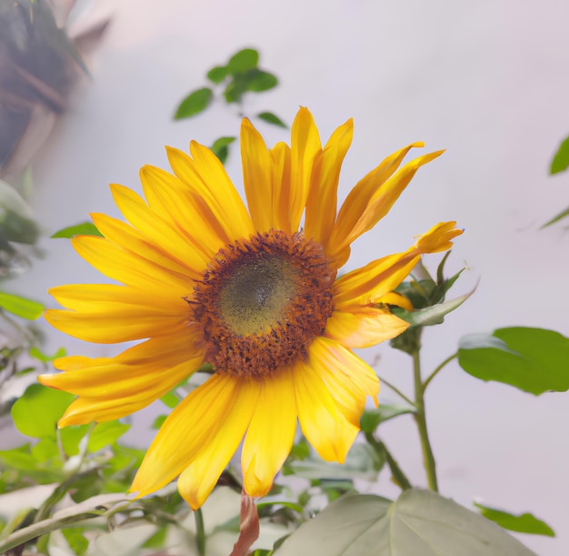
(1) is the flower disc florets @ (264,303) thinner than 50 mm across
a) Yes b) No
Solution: a
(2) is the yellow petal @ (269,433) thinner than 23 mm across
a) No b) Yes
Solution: b
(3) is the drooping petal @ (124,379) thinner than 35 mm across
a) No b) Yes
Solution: b
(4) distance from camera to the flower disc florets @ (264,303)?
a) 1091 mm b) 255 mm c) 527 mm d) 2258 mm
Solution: b
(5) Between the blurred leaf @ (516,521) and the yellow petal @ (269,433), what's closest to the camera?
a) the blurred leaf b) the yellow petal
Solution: b
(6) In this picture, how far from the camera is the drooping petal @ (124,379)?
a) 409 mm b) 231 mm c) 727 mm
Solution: b
